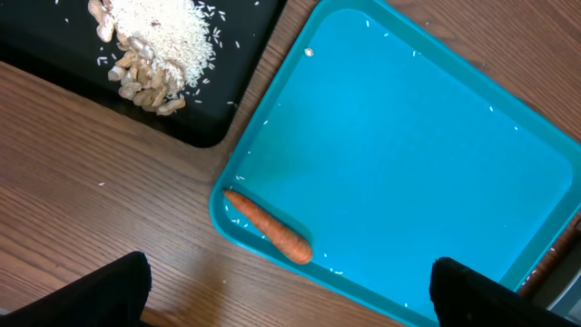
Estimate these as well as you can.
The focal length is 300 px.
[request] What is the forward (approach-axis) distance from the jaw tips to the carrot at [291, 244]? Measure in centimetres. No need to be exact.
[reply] Approximately 19 centimetres
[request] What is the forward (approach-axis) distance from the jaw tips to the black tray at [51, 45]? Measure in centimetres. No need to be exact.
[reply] Approximately 24 centimetres
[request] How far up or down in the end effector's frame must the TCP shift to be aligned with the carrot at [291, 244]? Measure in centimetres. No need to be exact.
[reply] 15 centimetres down
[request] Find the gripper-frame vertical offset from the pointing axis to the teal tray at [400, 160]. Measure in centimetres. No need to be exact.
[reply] 8 centimetres down
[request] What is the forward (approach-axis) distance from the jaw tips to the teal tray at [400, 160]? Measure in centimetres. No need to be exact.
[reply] Approximately 24 centimetres
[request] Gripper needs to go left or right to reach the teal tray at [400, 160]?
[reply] Right
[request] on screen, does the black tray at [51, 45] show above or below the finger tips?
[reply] Above
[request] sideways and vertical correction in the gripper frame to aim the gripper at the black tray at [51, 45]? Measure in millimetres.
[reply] 237 millimetres left / 50 millimetres up
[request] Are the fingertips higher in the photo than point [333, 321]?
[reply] Yes
